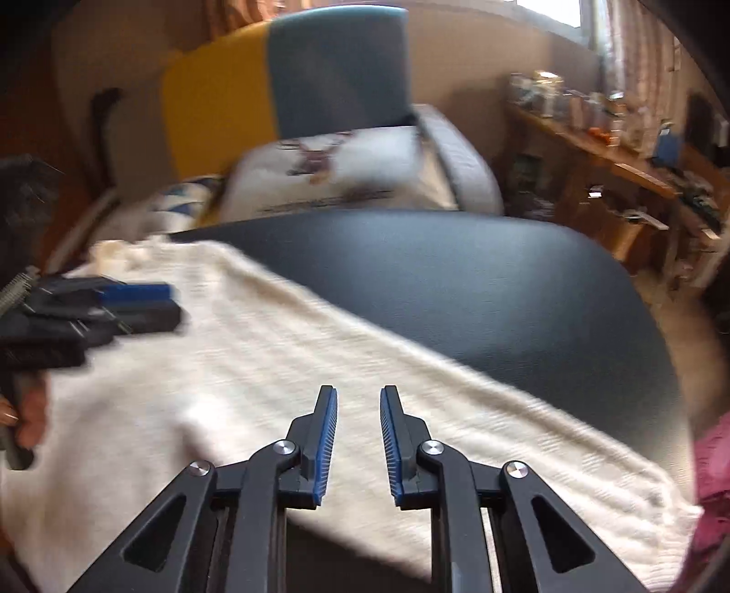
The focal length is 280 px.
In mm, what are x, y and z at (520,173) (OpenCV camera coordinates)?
(600, -540, 815)

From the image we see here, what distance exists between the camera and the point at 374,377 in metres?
0.166

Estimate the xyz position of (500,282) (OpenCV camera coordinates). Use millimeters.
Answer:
(115, -29, 207)

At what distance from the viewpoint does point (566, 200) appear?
57.5 cm

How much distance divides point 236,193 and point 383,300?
53.0 centimetres

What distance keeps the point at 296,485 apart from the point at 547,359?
17.8 cm

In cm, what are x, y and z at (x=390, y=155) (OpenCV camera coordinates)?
(6.3, -33.5, 50.7)

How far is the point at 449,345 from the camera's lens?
178 mm

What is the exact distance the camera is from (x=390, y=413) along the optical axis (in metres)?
0.100

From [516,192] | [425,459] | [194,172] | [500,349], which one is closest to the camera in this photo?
[425,459]

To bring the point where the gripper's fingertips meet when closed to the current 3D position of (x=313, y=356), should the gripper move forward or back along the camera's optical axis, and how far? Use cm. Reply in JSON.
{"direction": "forward", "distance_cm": 4.4}

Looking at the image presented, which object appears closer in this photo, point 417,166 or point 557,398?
point 557,398

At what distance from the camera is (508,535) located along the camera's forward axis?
48mm

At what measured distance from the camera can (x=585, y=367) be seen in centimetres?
15.3

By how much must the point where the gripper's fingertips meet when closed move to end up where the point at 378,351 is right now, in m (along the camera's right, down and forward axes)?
(0.011, -0.015, 0.048)

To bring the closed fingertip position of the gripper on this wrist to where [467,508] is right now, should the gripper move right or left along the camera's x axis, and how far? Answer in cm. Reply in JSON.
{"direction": "right", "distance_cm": 2.5}

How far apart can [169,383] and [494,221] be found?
1.077 feet

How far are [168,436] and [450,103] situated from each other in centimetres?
113.8

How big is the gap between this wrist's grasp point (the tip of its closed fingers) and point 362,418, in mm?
32

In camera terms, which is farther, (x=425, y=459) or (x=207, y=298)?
(x=207, y=298)

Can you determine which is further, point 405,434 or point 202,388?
point 202,388

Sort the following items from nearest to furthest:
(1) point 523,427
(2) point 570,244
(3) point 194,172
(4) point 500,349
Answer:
(1) point 523,427
(4) point 500,349
(2) point 570,244
(3) point 194,172

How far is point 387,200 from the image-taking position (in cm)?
51.1

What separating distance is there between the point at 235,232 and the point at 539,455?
0.341 m

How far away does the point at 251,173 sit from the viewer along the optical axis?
1.813 feet

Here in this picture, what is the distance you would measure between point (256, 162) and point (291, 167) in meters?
0.115

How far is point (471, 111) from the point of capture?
29.85 inches
